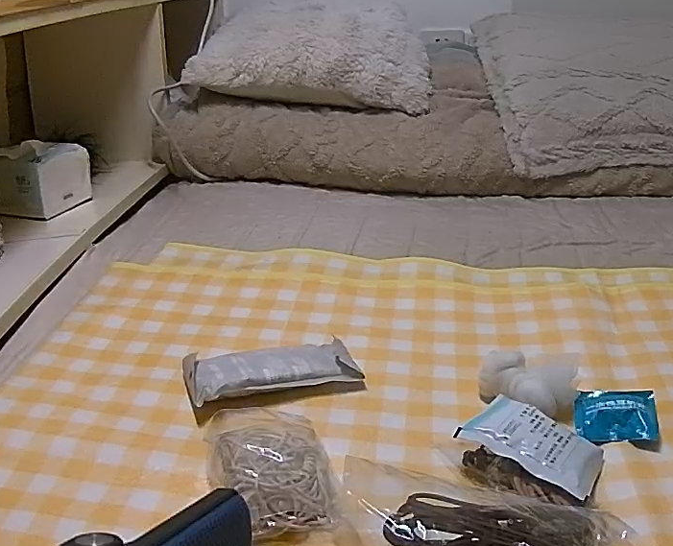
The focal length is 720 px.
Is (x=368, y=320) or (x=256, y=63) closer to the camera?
(x=368, y=320)

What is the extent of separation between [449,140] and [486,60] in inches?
8.86

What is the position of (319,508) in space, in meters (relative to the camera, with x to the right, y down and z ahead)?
(-0.014, 0.143, 0.424)

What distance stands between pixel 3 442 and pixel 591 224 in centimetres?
74.8

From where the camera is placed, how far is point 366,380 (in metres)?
0.586

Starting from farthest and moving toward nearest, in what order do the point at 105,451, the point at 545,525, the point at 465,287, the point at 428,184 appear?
the point at 428,184, the point at 465,287, the point at 105,451, the point at 545,525

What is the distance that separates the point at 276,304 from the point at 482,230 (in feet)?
1.077

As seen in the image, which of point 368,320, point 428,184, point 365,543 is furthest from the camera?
point 428,184

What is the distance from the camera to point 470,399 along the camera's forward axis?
0.562m

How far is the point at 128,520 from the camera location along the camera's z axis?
422 millimetres

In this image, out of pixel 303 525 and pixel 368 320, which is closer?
pixel 303 525

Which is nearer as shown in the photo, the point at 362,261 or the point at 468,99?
the point at 362,261

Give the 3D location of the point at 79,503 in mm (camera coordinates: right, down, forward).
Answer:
(-174, 144, 433)

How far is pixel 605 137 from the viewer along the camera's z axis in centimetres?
100.2

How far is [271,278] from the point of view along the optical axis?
757 mm

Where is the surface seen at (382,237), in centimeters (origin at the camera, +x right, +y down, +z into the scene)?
(5.6, -4.4, 88.6)

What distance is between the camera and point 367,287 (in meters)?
0.744

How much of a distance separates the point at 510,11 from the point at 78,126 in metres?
0.825

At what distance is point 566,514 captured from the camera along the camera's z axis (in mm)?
383

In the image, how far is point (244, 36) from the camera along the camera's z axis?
1.088 m

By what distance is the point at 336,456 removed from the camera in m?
0.493

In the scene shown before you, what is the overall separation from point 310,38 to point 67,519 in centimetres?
83.8

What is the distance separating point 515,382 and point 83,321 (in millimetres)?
412
